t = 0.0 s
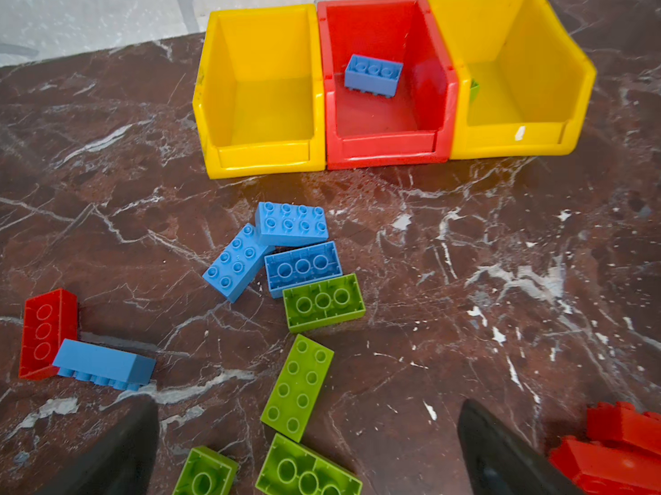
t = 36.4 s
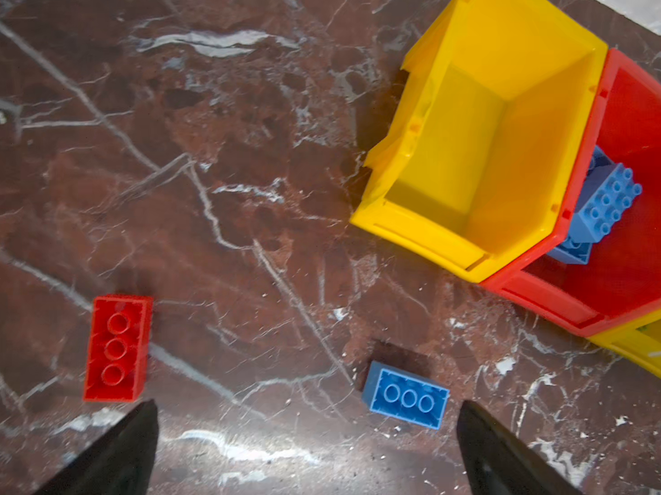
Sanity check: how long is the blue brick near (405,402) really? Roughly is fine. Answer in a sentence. Tip to tip, the blue brick near (405,402) measures about 7 cm.
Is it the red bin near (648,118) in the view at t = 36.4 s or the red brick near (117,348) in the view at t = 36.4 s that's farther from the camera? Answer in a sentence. Measured from the camera, the farther of the red bin near (648,118) in the view at t = 36.4 s and the red brick near (117,348) in the view at t = 36.4 s is the red bin.
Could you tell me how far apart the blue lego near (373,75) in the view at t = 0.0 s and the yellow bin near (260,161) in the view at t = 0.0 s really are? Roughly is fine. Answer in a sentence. A straight line from the blue lego near (373,75) in the view at t = 0.0 s to the yellow bin near (260,161) in the view at t = 0.0 s would be 18 cm long.
